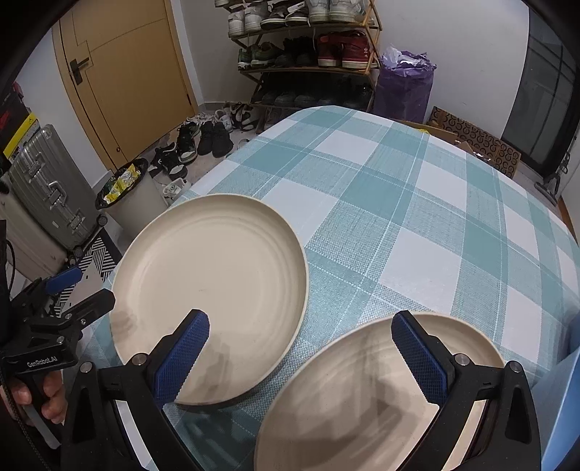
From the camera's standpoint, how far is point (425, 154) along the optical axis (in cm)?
28.8

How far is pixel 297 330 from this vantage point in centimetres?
13.9

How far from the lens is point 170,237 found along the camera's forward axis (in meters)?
0.21

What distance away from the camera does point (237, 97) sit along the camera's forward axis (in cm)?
134.2

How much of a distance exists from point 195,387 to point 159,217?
175mm

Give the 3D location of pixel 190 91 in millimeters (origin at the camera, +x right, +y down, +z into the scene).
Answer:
(-922, -1339, 1343)

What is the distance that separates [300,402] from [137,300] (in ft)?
0.59

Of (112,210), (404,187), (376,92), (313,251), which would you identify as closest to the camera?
(313,251)

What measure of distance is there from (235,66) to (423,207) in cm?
161.7

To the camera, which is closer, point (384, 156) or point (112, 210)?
point (384, 156)

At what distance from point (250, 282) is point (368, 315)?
10.3 cm

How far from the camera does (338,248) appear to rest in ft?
0.67

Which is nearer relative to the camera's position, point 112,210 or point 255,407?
point 255,407

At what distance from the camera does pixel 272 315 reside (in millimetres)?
168

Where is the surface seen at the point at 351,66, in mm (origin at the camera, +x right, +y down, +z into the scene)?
(191, -692, 606)

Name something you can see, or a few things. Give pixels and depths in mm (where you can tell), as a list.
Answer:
- checked cloth [417,203]: 231 mm
- suitcase [51,196]
- blue bowl [562,409]

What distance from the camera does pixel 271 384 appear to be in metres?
0.14

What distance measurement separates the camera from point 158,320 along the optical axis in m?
0.17
